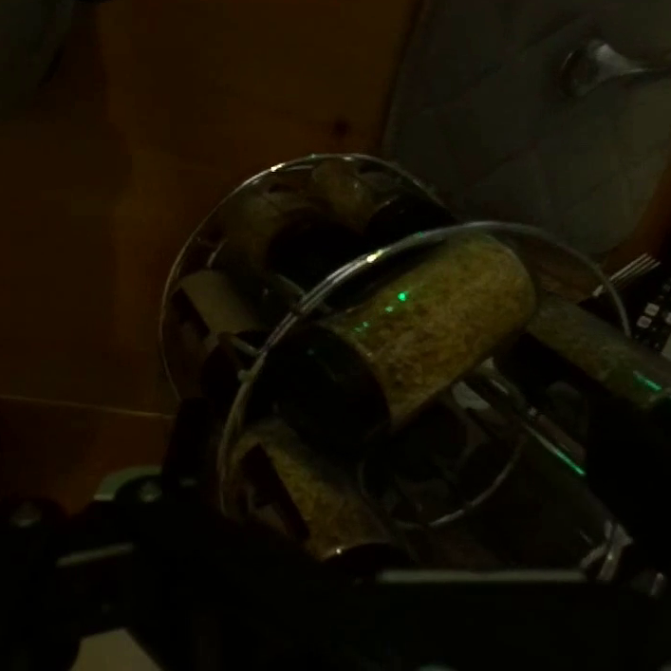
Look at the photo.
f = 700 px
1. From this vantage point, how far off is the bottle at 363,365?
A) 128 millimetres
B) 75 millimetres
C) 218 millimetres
C) 218 millimetres
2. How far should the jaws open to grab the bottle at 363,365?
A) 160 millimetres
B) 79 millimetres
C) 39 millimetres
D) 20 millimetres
C) 39 millimetres
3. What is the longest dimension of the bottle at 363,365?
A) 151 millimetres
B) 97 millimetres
B) 97 millimetres
